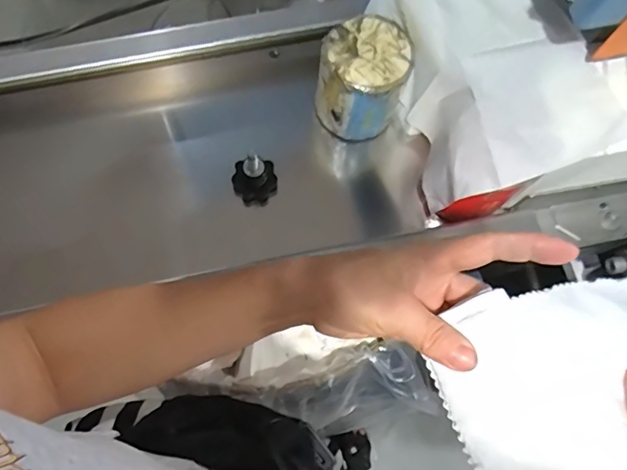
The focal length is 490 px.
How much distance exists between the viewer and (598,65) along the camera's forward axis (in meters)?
0.460

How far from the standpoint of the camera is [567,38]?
0.459m

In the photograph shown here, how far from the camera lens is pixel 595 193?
53.7 cm

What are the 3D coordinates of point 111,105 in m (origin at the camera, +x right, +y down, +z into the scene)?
(-0.245, -0.156, 0.582)

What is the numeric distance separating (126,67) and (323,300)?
40.7 cm

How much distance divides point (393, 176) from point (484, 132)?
200mm

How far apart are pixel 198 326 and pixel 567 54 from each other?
389 millimetres

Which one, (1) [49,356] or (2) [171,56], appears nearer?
(1) [49,356]

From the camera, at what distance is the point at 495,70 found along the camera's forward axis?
16.97 inches

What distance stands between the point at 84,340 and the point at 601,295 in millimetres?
331

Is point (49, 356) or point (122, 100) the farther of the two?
point (122, 100)

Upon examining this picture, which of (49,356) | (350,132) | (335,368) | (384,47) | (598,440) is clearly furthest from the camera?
(335,368)

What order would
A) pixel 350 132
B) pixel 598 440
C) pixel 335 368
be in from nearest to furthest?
pixel 598 440 < pixel 350 132 < pixel 335 368

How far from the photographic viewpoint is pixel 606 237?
536 mm

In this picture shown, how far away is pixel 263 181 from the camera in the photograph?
1.684 feet

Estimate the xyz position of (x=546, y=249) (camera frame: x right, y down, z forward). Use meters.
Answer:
(0.128, 0.009, 0.281)

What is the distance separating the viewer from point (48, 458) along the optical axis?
0.211m

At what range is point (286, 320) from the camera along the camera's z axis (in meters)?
0.316

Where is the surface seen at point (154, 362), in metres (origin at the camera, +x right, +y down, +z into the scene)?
(-0.113, 0.090, 0.333)

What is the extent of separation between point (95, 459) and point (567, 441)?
0.246 meters

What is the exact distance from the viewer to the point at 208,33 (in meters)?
0.536

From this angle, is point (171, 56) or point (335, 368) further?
point (335, 368)

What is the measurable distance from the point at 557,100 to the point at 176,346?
0.371m
